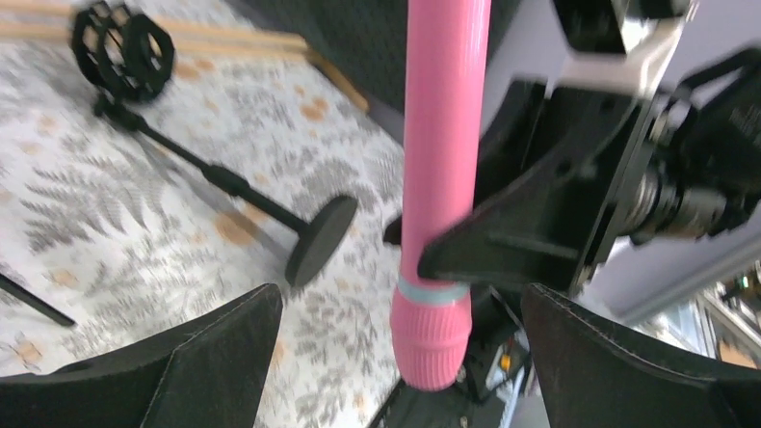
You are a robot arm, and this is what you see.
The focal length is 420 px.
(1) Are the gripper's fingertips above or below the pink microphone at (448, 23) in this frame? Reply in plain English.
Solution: In the frame, the gripper's fingertips are below the pink microphone at (448, 23).
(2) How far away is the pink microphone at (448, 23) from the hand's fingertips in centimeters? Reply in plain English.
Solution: Looks like 9.8 centimetres.
